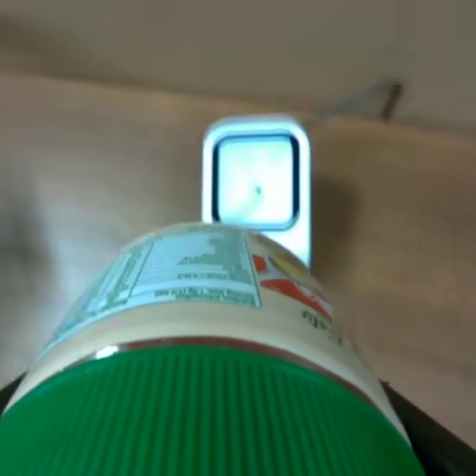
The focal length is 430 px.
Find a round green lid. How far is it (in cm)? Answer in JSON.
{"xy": [161, 410], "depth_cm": 5.2}
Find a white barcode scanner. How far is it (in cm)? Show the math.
Pixel: (255, 147)
Endpoints: (202, 191), (310, 191)
Size in pixels = 310 - 202 = 108 px
Actual size ~ 8.7 cm
Distance from the camera = focal length * actual size / size in pixels = 430 * 8.7 / 108 = 34.6 cm
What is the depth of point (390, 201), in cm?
40.1
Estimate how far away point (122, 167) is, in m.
0.48
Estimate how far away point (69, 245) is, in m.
0.45
